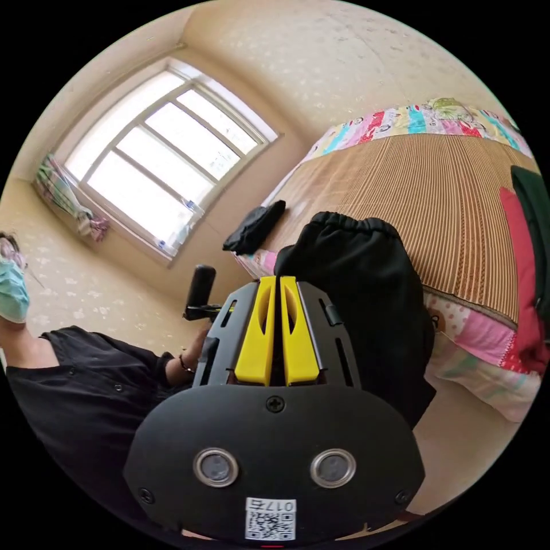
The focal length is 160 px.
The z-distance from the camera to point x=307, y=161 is 111 cm.
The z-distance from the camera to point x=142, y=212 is 125 cm.
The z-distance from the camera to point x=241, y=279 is 174 cm.
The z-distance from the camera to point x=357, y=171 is 59 cm.
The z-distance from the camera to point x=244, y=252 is 89 cm.
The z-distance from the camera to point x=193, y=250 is 146 cm.
